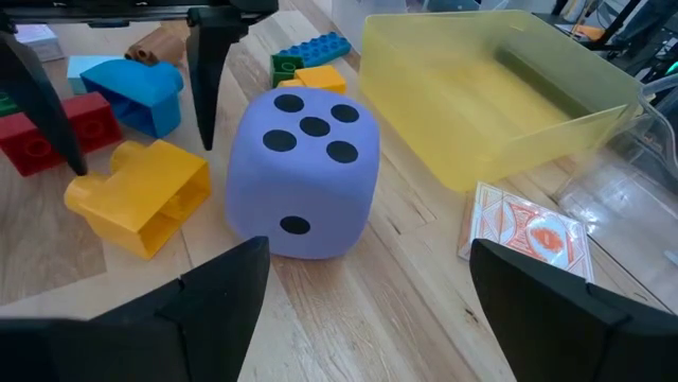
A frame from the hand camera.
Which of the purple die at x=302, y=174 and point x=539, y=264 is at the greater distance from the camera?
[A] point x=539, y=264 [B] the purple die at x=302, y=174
B
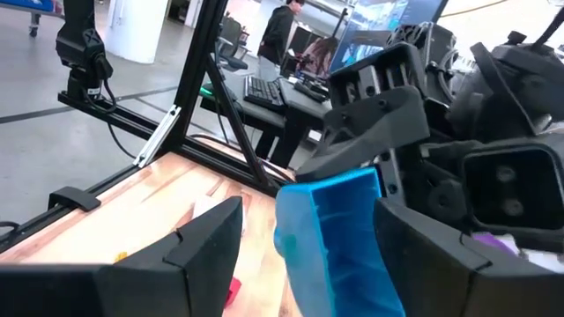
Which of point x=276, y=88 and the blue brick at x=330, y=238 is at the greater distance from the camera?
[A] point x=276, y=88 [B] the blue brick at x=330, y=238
A
